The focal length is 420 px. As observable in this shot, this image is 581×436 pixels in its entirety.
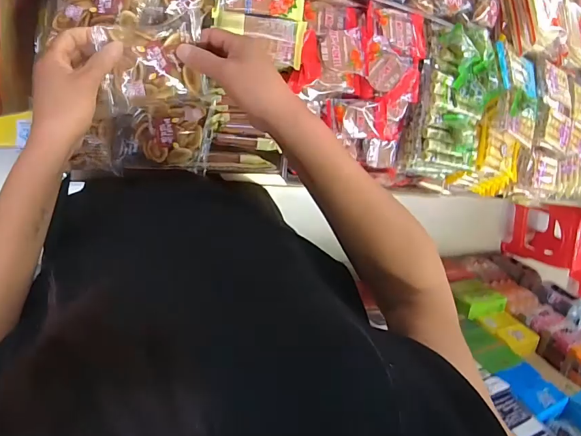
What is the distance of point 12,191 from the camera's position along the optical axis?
276mm

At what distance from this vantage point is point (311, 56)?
0.474 meters

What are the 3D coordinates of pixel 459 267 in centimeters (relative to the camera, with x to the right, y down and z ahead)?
(79.4, 21.0, 179.7)

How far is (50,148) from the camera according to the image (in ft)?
0.954

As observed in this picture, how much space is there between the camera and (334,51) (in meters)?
0.468

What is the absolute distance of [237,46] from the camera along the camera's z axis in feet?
1.196

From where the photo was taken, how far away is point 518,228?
6.475 feet

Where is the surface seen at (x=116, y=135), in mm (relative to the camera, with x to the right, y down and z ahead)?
(-188, -93, 427)

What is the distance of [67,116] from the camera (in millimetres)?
297

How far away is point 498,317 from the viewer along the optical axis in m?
1.422

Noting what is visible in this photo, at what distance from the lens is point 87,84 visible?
1.009ft
